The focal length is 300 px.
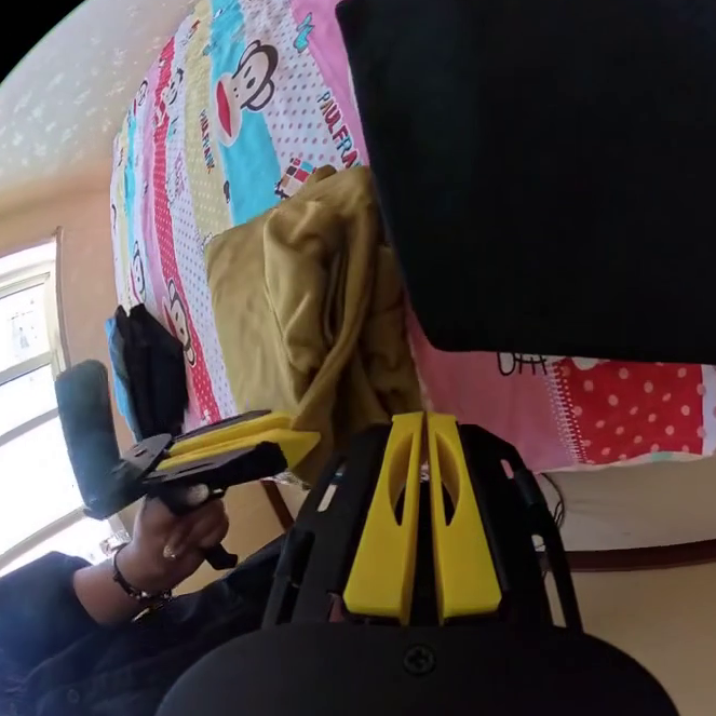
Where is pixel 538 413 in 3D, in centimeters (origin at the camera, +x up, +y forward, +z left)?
(-3.6, 19.4, -13.3)

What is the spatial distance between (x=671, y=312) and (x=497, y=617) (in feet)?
0.50

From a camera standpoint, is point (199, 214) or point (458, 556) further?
point (199, 214)

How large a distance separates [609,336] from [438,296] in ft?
0.28

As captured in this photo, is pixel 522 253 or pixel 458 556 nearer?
pixel 458 556

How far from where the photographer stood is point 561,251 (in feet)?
0.37

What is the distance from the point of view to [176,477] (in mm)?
171

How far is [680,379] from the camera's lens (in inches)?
5.00

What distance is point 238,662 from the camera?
0.04 metres

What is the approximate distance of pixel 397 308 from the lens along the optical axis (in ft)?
0.78

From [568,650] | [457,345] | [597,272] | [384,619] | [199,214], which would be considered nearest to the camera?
[568,650]

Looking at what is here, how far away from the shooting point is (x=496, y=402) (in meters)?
0.21

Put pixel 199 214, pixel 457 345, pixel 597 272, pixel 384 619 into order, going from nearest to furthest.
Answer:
pixel 384 619, pixel 597 272, pixel 457 345, pixel 199 214

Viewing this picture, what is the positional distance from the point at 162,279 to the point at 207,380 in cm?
29.4

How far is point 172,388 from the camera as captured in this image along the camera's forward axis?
62.3 cm

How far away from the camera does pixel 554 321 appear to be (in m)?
0.12

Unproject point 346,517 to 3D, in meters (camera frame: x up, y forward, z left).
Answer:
(-0.041, 0.071, 0.004)

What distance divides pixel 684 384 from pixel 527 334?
0.448 feet

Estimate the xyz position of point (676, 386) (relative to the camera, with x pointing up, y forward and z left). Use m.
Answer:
(-0.005, 0.130, -0.213)

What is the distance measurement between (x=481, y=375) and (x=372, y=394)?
8.6 cm

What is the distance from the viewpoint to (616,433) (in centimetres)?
16.4

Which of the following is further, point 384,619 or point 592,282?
point 592,282

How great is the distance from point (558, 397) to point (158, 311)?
83.9cm
